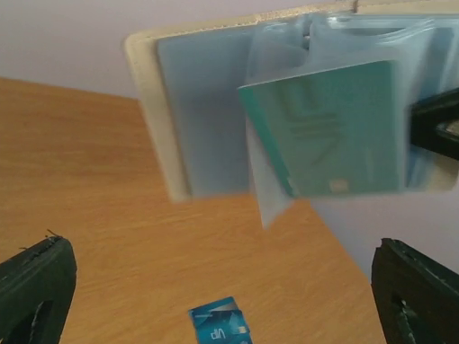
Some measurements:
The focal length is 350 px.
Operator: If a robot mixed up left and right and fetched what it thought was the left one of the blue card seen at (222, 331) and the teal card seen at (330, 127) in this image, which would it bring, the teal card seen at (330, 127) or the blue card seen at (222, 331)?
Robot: the teal card
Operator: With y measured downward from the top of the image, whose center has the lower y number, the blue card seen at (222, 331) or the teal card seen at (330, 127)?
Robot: the teal card
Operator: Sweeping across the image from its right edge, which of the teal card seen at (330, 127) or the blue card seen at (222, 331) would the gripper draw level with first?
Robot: the teal card
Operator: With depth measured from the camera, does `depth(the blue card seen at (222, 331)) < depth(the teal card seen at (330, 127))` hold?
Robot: no
